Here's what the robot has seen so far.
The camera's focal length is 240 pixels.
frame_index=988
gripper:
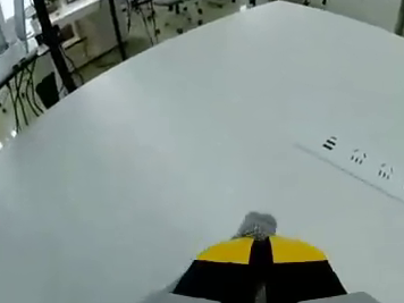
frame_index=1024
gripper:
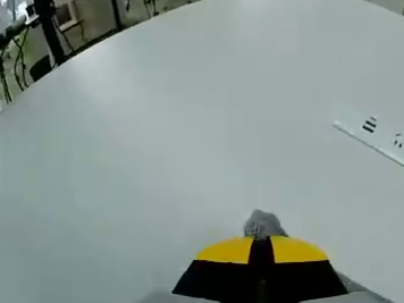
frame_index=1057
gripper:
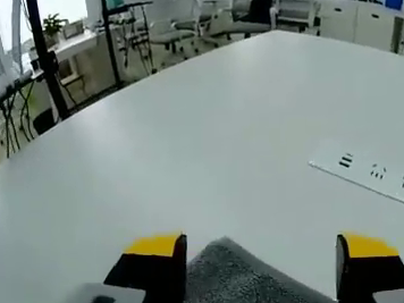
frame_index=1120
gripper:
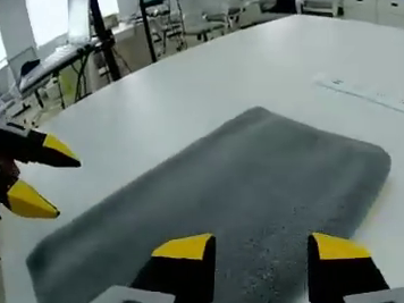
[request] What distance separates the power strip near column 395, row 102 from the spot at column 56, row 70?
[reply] Around 31 inches
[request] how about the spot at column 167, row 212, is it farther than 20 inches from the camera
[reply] No
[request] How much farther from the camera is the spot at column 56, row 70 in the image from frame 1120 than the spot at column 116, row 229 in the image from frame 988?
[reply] 12 inches
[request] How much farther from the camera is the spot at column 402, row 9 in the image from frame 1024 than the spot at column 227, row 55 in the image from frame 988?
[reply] 32 inches
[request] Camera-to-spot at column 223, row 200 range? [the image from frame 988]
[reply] Around 10 inches
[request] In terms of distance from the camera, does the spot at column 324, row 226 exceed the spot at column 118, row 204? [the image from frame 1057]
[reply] No
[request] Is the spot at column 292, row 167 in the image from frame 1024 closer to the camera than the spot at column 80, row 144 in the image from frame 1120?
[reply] Yes
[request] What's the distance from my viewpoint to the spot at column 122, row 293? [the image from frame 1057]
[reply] Around 3 inches
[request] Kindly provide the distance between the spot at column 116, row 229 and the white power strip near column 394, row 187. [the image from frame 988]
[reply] Around 13 inches
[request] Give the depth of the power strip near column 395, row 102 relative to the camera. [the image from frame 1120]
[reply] Around 11 inches
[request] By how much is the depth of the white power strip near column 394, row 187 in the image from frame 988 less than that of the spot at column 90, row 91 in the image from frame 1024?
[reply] 4 inches
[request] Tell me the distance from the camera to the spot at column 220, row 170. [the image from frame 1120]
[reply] Around 10 inches
